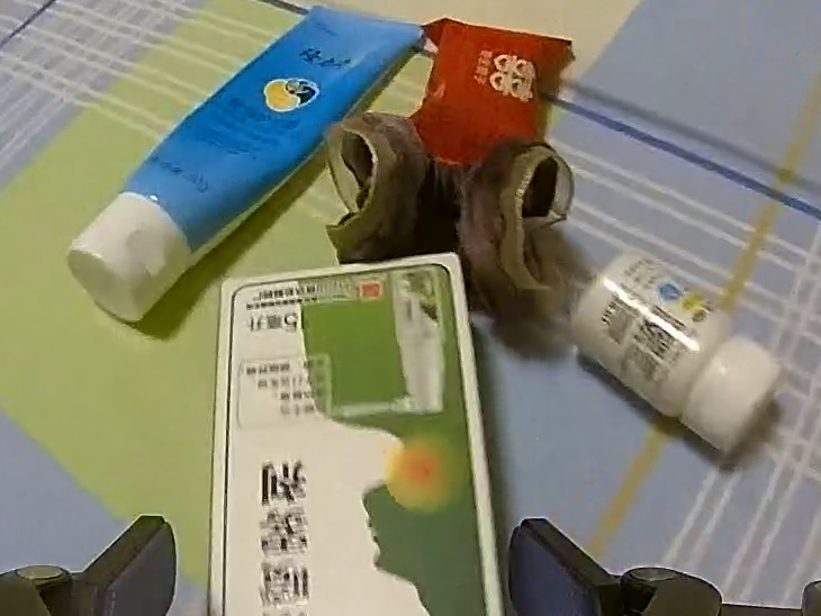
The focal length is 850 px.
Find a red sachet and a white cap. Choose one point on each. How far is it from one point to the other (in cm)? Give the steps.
Red sachet: pixel (488, 75), depth ≈ 22.9 cm
White cap: pixel (132, 253), depth ≈ 21.0 cm
Difference across the image ≈ 10.9 cm
Depth difference = 22.9 - 21.0 = 1.9 cm
Straight-line distance = √(difference across the image² + depth difference²) = √(10.9² + 1.9²) = 11.1 cm
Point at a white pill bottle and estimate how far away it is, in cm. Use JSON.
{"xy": [657, 334], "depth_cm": 17.3}
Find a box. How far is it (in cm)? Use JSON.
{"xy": [357, 598], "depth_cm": 13.2}
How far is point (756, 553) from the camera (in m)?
0.169
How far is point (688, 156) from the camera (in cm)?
22.7
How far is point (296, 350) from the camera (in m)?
0.176
